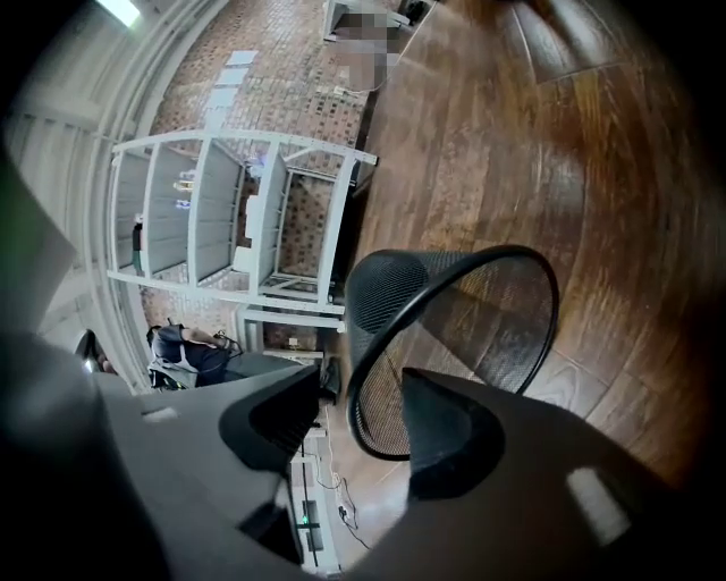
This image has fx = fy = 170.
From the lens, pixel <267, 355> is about 0.966 m away.
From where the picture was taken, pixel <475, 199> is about 0.249 m away.
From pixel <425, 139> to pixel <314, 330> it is 1.717 m.
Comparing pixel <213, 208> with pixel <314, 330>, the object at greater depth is pixel <314, 330>.
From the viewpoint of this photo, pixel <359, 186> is 1.140 m away.
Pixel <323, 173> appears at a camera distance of 1.181 m.
